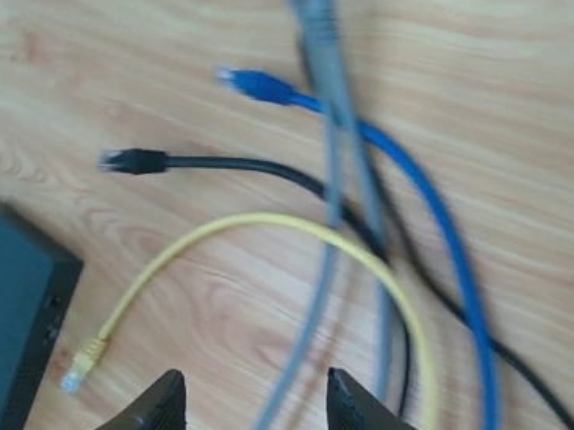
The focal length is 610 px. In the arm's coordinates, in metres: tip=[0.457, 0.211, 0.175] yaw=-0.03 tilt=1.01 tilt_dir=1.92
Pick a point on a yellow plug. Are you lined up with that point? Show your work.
Yellow plug: pixel (86, 355)
Going straight down, the gripper lands at: (425, 360)
Offset right in the picture: about -0.226 m
Offset up in the picture: about -0.002 m
Picture right, in the arm's axes = (cos(yaw), sin(yaw)) = (cos(-0.03), sin(-0.03)) = (1.000, -0.030)
Picture up, in the arm's axes = (-sin(yaw), cos(yaw)) = (0.030, 1.000)
Move = offset right * picture right + offset up * picture up = -0.226 * (1.000, -0.030) + (-0.002) * (0.030, 1.000) = (-0.226, 0.005) m
New position = tip + move = (0.457, 0.211) + (-0.226, 0.005) = (0.231, 0.216) m
Distance to move = sqrt((-0.226)^2 + 0.005^2) = 0.226 m
Lined up (within 0.02 m)? 0.226 >= 0.02, so no
